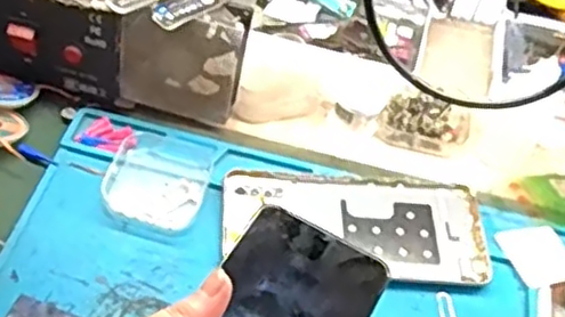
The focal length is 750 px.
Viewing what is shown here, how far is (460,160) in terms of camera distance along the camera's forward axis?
0.553 meters

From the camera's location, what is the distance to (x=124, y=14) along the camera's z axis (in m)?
0.473

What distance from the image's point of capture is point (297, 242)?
38.1cm

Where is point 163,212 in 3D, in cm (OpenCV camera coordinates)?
(-7.5, 3.4, 46.6)

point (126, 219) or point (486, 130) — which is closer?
point (126, 219)

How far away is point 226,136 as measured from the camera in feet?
1.726

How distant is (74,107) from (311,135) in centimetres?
17.2

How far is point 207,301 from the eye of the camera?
331 mm

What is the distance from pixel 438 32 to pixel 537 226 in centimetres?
21.4

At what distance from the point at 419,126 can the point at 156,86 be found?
19.0 centimetres

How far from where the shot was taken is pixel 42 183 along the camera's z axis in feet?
1.540

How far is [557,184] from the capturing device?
1.808 ft

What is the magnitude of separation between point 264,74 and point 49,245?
0.698ft

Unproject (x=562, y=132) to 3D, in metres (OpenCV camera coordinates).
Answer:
(0.200, -0.017, 0.592)

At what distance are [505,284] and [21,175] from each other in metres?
0.310

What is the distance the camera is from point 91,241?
443mm

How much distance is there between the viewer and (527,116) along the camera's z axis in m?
0.561

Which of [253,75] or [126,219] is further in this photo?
[253,75]

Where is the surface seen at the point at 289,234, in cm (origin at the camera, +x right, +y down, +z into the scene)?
(0.3, 3.9, 38.3)

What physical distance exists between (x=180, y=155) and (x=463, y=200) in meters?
0.186
